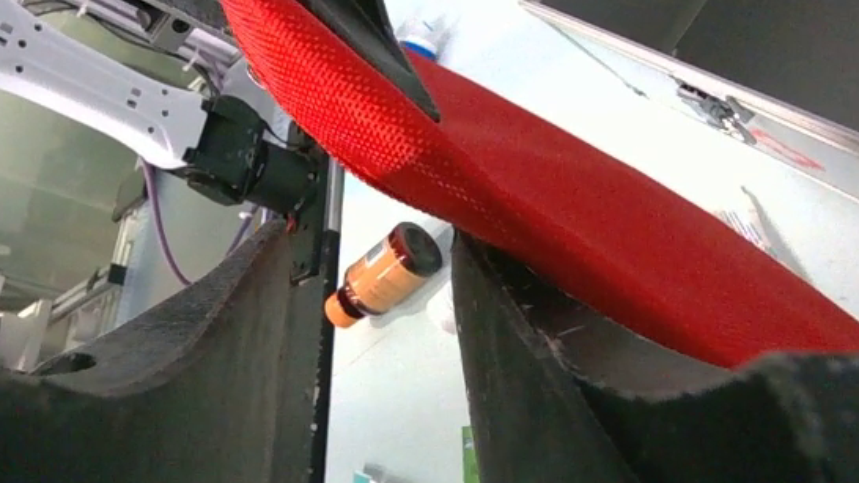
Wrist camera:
the orange bottle at (403, 258) aperture needed: 0.042 meters
the orange bottle at (403, 258) camera distance: 0.485 meters
